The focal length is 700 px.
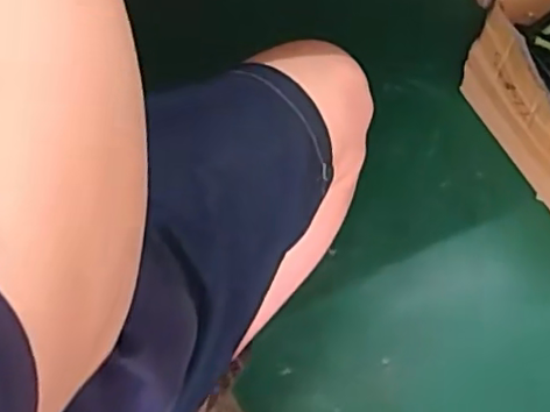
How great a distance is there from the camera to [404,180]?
1.075 meters

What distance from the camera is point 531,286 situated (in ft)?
3.319

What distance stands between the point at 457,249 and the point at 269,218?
0.588m

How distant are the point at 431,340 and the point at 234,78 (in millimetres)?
618

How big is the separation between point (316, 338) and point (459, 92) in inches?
17.32

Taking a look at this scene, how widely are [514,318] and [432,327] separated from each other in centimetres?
11.9

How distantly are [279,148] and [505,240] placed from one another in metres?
0.617

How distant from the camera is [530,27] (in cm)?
101.5

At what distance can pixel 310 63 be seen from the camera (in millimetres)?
562

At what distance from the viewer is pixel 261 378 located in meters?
0.987

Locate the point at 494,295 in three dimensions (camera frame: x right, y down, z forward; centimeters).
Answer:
(32.2, 13.0, 102.0)

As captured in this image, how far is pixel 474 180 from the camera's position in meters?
1.054

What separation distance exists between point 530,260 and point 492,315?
0.099 m

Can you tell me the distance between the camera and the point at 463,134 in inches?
42.39

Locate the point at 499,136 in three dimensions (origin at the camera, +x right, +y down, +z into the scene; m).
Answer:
(0.352, -0.105, 1.058)

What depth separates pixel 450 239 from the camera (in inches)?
41.08

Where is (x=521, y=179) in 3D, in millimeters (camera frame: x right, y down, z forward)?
(380, -37, 1044)

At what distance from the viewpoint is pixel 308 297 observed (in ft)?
3.403
